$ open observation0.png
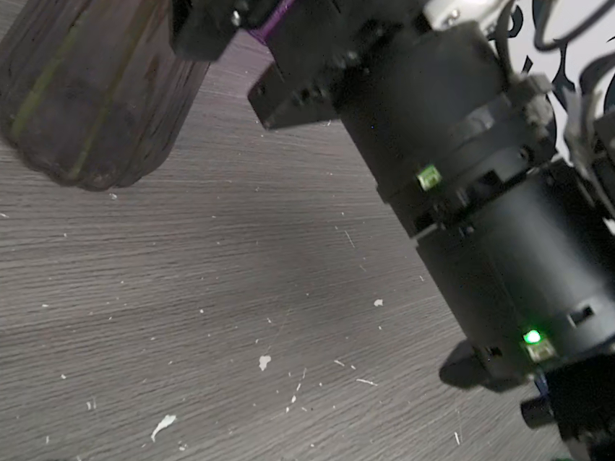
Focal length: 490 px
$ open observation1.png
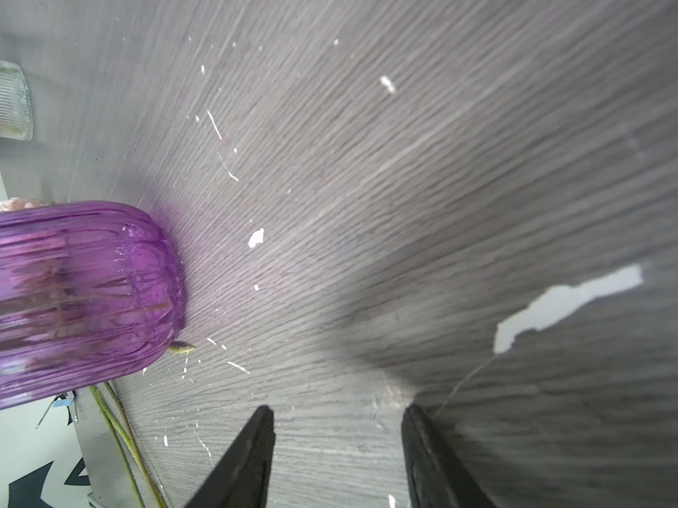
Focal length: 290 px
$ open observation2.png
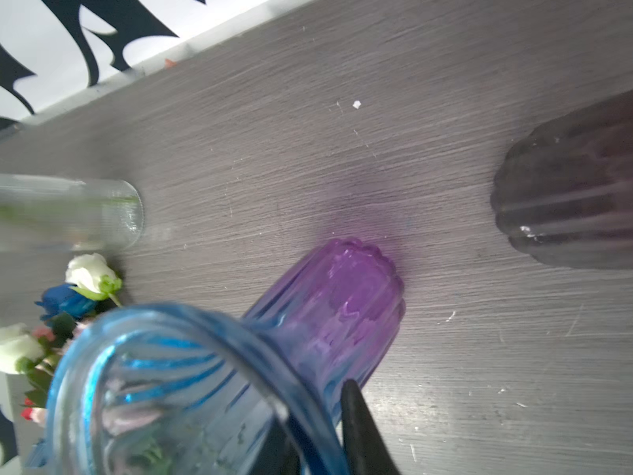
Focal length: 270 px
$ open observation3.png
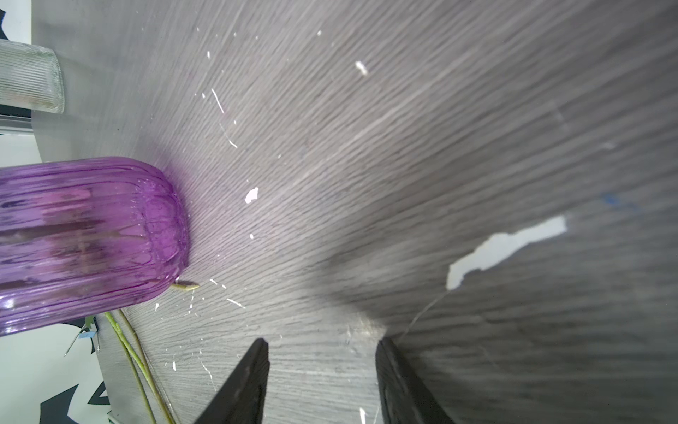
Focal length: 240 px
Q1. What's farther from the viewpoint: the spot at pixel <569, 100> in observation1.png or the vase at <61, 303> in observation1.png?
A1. the vase at <61, 303> in observation1.png

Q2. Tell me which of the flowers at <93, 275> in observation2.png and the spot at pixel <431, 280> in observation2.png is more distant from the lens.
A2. the flowers at <93, 275> in observation2.png

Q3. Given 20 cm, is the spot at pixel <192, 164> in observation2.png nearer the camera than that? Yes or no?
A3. no

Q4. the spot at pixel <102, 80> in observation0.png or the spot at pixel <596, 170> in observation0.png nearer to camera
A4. the spot at pixel <596, 170> in observation0.png

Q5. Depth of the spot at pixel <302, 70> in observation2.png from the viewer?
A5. 28.3 cm

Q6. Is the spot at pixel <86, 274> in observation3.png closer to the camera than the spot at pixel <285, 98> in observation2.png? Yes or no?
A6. yes

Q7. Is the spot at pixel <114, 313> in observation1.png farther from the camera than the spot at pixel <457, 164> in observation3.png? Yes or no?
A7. yes

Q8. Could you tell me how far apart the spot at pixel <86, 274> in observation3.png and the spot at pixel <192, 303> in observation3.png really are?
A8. 7.5 cm

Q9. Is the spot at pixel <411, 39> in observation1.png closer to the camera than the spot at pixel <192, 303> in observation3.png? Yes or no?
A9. yes

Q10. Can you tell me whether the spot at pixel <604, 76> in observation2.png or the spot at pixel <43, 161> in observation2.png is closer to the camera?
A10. the spot at pixel <604, 76> in observation2.png

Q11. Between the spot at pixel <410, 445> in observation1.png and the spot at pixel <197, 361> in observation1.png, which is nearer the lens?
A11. the spot at pixel <410, 445> in observation1.png

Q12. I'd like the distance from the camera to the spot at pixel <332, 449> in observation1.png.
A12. 12.2 cm

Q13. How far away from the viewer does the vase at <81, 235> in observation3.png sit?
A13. 14.0 cm

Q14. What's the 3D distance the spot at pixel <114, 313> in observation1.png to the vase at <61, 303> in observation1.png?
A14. 2.1 cm

